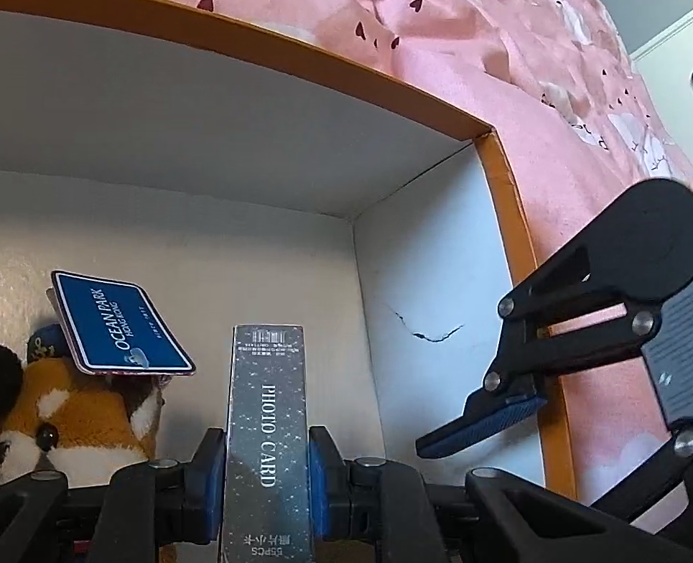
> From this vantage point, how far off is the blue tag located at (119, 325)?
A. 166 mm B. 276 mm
A
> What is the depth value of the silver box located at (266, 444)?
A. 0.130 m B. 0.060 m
A
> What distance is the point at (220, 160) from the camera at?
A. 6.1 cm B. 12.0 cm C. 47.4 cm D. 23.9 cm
D
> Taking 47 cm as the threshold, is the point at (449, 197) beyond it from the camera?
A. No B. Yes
A
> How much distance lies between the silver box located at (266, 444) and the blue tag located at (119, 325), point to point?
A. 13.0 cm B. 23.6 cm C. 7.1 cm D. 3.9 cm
C
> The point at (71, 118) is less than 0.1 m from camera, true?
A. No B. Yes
A
